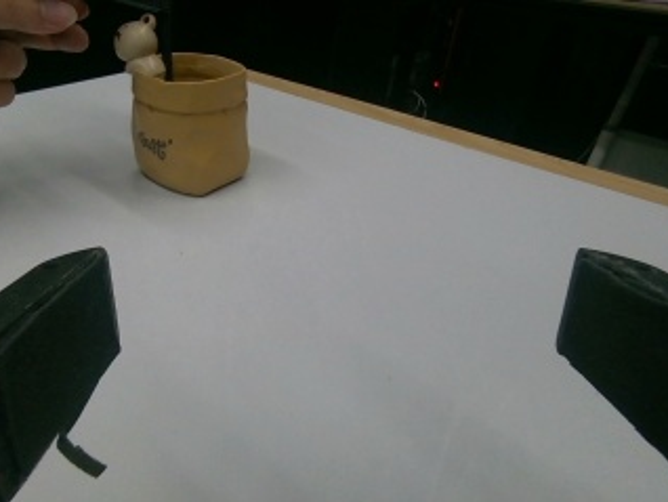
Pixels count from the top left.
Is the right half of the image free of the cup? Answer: yes
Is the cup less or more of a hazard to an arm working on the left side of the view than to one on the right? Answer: more
